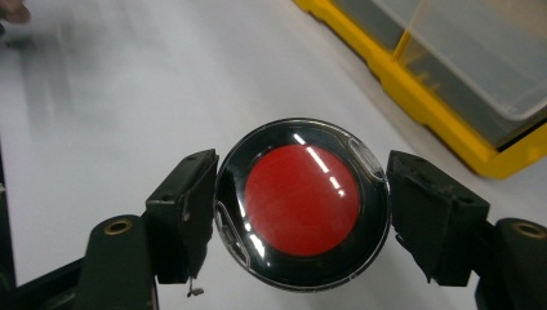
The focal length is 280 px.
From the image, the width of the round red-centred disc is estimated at 32 millimetres.
